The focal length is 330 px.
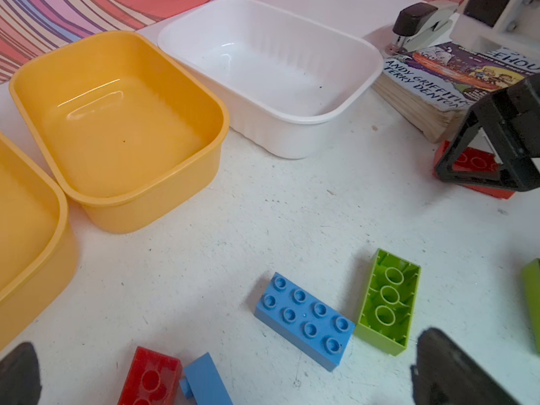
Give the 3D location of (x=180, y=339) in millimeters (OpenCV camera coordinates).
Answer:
(-70, 97, 253)

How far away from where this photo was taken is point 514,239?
34.3 centimetres

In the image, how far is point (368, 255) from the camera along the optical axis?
31.7 centimetres

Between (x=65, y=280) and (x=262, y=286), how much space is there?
16.3cm

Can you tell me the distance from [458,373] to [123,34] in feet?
1.405

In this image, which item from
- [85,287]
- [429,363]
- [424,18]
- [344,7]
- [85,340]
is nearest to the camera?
[429,363]

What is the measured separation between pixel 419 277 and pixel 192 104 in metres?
0.258

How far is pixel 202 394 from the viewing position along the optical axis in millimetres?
210

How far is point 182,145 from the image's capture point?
359mm

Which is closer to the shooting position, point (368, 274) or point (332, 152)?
point (368, 274)

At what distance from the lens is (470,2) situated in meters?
0.294

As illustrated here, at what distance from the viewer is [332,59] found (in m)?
0.422

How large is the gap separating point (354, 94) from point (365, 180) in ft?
0.268

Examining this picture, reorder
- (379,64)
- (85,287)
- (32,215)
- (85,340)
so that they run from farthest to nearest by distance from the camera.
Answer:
(379,64) → (32,215) → (85,287) → (85,340)

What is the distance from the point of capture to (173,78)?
1.138 feet

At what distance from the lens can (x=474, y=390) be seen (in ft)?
0.266

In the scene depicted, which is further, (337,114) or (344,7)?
(344,7)

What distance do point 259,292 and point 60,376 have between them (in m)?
0.160

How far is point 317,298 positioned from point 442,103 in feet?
0.807

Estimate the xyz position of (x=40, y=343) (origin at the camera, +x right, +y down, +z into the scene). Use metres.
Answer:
(-0.177, 0.102, 0.233)

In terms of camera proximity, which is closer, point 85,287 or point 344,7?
point 85,287

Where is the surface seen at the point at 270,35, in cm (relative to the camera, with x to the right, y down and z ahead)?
(-0.2, -21.4, 45.0)

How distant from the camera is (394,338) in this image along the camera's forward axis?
267 mm
